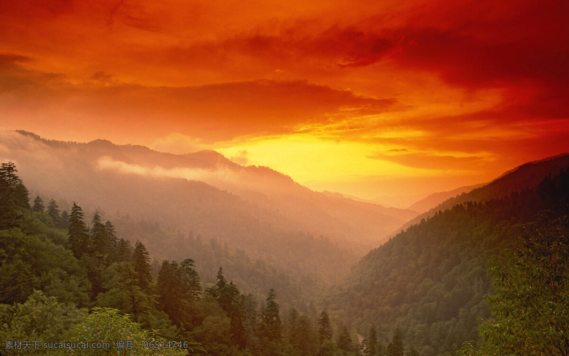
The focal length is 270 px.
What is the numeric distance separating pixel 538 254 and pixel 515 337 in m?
5.02

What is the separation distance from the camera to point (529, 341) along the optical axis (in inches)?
527

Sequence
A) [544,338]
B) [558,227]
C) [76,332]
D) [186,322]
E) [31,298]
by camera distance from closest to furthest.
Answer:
[544,338] < [558,227] < [76,332] < [31,298] < [186,322]

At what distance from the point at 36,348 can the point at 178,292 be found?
29229mm

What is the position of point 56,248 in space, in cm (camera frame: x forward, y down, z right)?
(4500, 1199, -3863)

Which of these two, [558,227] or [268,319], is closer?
[558,227]

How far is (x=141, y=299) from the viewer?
116 feet

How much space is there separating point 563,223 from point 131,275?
42759 millimetres

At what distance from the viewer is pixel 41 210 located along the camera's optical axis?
79250mm

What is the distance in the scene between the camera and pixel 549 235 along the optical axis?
1546 cm

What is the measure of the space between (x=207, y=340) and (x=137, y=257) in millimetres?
21126

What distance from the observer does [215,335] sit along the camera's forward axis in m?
46.8

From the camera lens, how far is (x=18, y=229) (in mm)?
42000

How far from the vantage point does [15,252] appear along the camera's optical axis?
38438 mm

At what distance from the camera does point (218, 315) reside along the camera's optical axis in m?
51.5

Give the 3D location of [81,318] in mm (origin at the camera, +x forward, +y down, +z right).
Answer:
(26375, 13894, -20148)

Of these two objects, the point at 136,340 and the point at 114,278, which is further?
the point at 114,278

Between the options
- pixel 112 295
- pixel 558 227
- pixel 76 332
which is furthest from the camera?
pixel 112 295

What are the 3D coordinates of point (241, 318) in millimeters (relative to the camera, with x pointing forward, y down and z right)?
(60031, 31624, -9685)

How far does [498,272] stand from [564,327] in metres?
3.67

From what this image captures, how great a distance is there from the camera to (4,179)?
4981 centimetres

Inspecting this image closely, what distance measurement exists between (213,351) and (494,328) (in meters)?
43.6

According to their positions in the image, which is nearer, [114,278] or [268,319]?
[114,278]
